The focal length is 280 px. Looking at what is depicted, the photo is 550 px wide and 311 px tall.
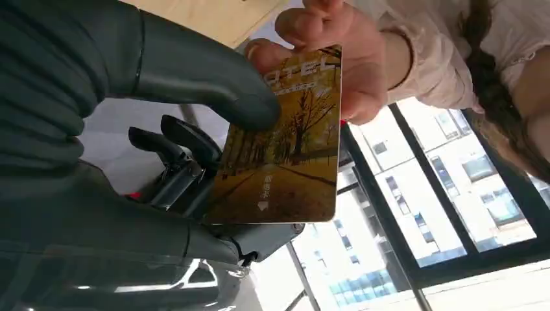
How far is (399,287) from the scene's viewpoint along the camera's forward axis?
10.396 feet

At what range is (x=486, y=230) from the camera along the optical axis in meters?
2.759

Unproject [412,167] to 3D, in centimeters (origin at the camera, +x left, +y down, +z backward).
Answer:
(-154.2, 11.2, -314.3)

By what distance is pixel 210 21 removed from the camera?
1.626ft

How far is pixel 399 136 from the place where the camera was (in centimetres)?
323.0

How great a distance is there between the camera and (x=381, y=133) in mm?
3301

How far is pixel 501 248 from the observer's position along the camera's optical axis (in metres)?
2.566

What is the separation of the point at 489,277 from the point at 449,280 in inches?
17.66

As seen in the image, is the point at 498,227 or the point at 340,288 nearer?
the point at 498,227

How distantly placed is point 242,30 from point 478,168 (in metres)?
3.156

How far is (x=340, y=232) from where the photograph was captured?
3.479 metres

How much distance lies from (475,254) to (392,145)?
4.441 feet

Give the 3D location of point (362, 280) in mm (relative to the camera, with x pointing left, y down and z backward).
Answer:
(-1042, 1469, -3338)

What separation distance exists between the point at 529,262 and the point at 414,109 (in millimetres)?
1756

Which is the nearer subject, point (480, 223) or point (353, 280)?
point (480, 223)

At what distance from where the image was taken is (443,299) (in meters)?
2.939

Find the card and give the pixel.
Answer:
(285, 149)
